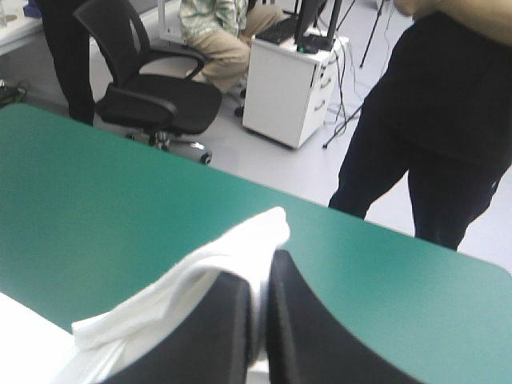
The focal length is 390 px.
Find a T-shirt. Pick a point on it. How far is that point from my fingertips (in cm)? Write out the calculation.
Where the fingertips would meet: pixel (259, 277), depth ≈ 12.2 cm
T-shirt: pixel (443, 92), depth ≈ 89.9 cm
Forward = object depth - fingertip depth = 89.9 - 12.2 = 77.7 cm
Right of the fingertips ≈ 42.3 cm
Down from the fingertips ≈ -21.5 cm
Total distance = √(forward² + right² + down²) = √(77.7² + 42.3² + (-21.5)²) = 91.0 cm
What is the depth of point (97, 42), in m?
1.604
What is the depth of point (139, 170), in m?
0.866
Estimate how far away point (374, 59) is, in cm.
343.0
